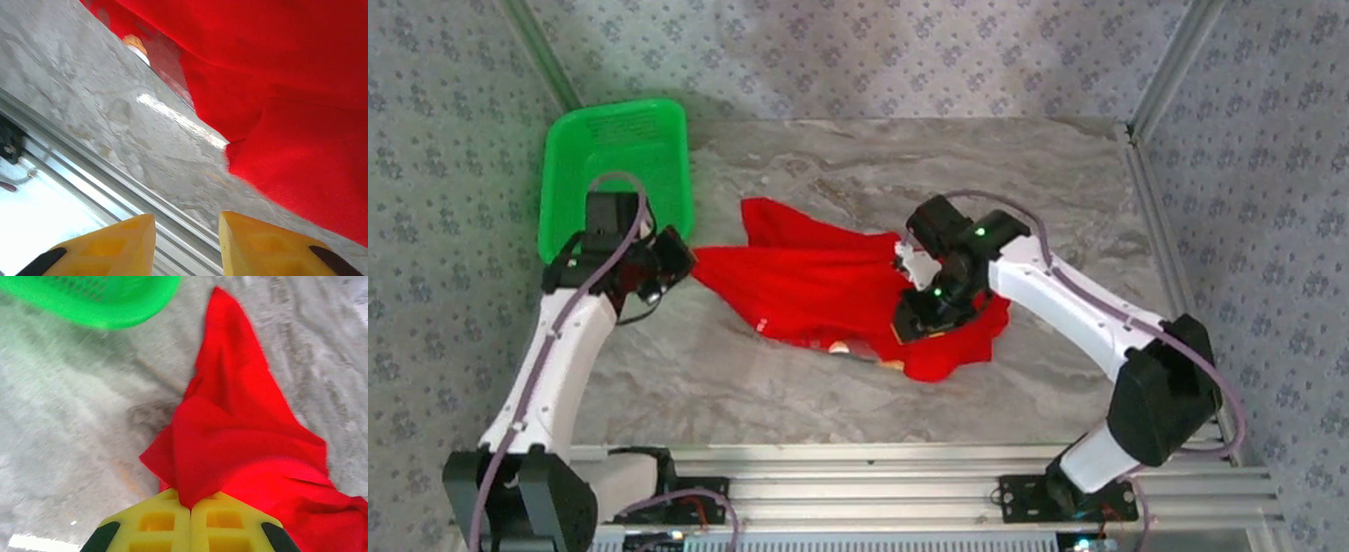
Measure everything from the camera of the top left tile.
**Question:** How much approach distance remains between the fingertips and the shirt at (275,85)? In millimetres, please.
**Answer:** The shirt at (275,85): 108 mm.

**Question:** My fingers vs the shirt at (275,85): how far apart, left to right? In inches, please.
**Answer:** 2.8 in right, more or less.

